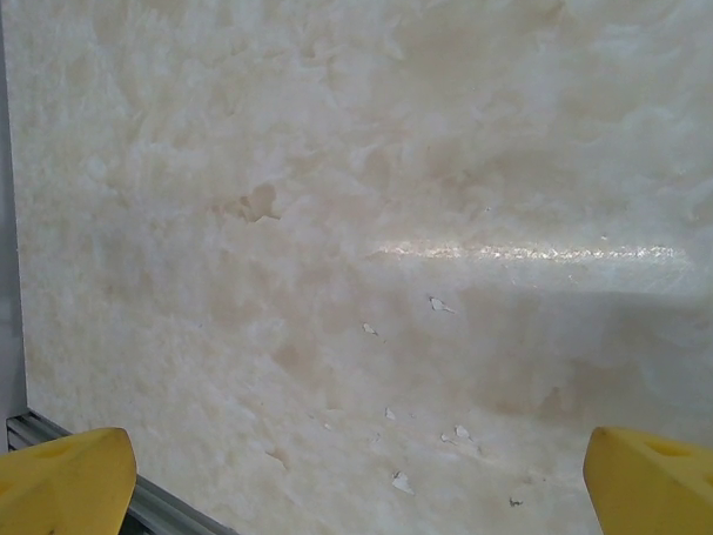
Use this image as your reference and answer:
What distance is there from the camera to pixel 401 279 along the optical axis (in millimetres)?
275

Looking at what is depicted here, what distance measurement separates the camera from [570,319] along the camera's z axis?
21.9 cm

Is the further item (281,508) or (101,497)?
(281,508)

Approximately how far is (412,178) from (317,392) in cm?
16.0

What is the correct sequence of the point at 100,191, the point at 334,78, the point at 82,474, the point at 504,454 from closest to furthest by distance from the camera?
the point at 82,474
the point at 504,454
the point at 334,78
the point at 100,191

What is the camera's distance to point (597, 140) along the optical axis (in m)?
0.208

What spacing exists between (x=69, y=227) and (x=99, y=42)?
0.690 ft

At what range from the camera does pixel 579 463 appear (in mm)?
220

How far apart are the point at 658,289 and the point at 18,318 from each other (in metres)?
0.872

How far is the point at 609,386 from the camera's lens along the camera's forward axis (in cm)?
21.0

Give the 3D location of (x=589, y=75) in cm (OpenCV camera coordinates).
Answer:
(10.5, -8.7, 20.9)

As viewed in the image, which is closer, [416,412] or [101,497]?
[101,497]

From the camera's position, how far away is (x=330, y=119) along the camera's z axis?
300 mm

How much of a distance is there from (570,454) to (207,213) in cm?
31.0

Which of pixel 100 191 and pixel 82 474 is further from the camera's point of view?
pixel 100 191

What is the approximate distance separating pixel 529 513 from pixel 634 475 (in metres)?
0.187

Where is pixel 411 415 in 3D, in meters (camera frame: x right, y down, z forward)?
(0.033, 0.089, 0.275)

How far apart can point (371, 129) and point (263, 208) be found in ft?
0.349

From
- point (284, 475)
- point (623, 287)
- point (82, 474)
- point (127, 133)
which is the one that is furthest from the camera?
point (127, 133)

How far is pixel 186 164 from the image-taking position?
39.7 cm

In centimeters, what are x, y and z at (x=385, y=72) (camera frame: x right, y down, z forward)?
(1.7, -11.4, 27.3)

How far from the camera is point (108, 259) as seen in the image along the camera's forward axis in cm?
49.2

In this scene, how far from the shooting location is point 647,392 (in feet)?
0.660
